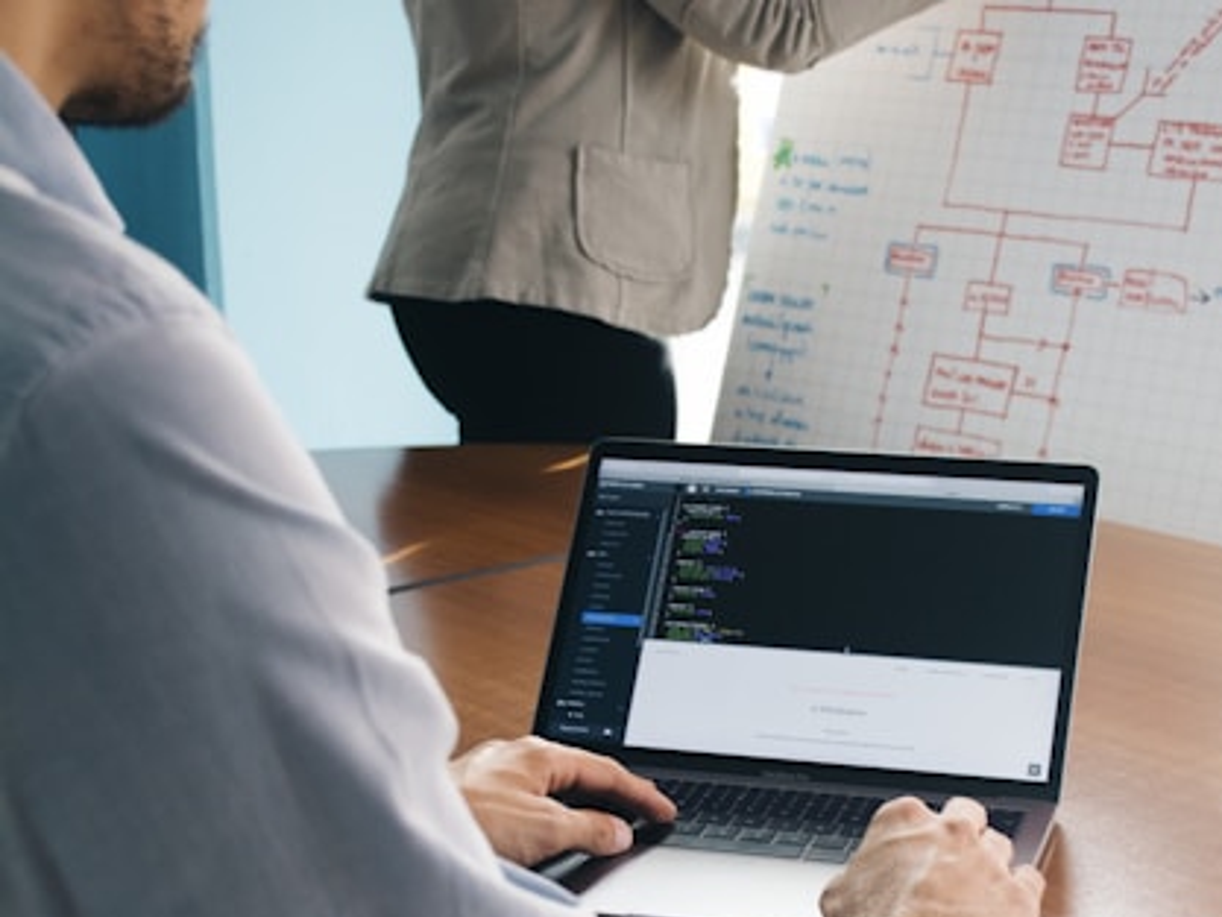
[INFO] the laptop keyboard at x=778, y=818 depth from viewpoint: 5.1 feet
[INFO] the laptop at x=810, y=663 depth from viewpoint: 5.3 feet
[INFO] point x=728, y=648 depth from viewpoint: 5.3 feet
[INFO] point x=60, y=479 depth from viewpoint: 3.3 feet
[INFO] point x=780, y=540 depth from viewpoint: 5.4 feet
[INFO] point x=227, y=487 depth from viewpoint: 3.4 feet
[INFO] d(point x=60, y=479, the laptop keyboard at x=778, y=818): 2.1 feet
